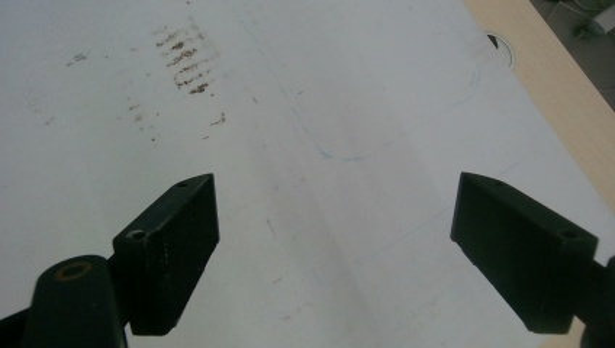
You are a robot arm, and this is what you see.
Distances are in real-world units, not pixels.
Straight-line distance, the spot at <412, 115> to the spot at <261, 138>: 0.13 m.
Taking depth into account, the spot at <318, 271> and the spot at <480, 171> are 0.16 m apart.
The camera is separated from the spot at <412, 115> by 0.28 m.
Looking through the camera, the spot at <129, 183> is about 0.24 m away.
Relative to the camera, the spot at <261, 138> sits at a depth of 0.26 m.
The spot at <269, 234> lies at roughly 0.24 m from the camera.
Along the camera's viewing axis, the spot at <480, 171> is 0.27 m out.
